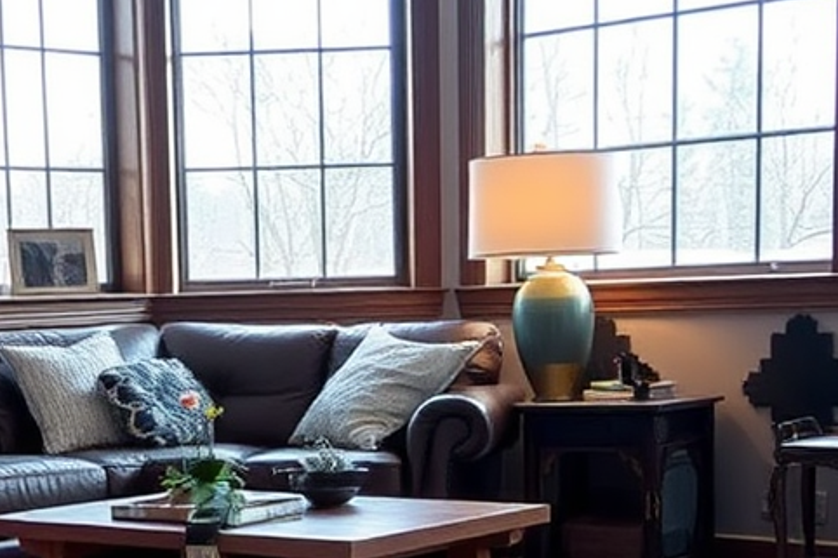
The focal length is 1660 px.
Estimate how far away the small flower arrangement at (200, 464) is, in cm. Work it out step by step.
Opposite edges: (201, 408), (239, 516)
Real span: about 25.5 cm
Span in pixels = sqrt((239 - 201)^2 + (516 - 408)^2) = 114 px
Depth = focal length * real span / span in pixels = 1660 * 25.5 / 114 = 371.3 cm
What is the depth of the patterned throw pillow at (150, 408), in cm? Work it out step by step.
Opposite edges: (109, 403), (214, 403)
Real span: about 33.4 cm
Span in pixels = 214 - 109 = 105 px
Depth = focal length * real span / span in pixels = 1660 * 33.4 / 105 = 528.0 cm
